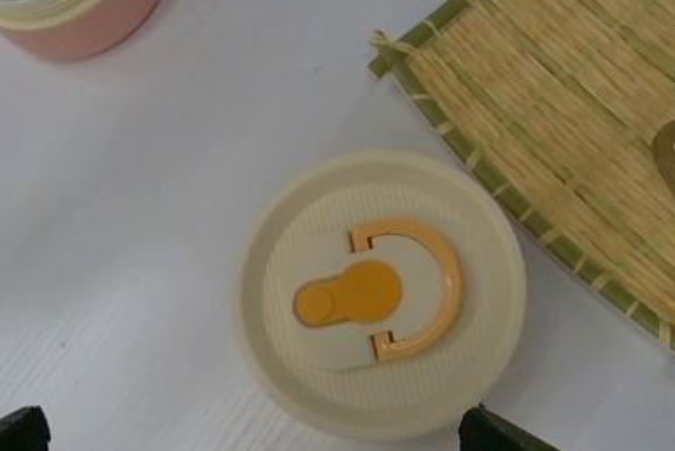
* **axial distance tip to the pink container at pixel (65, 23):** 26.3cm.
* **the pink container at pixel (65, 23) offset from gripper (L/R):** Left 9.8cm.
